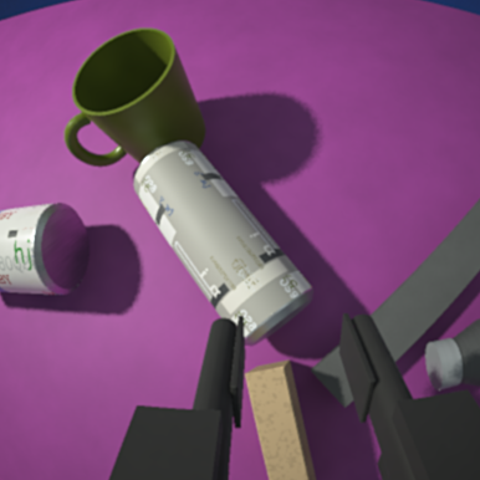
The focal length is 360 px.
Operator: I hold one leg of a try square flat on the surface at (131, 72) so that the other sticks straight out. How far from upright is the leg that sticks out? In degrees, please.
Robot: 87
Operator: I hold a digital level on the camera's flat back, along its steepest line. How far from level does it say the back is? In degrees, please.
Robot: 19
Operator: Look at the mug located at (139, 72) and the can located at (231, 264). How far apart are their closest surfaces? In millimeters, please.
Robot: 6
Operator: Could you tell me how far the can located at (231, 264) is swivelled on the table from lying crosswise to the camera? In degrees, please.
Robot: 53
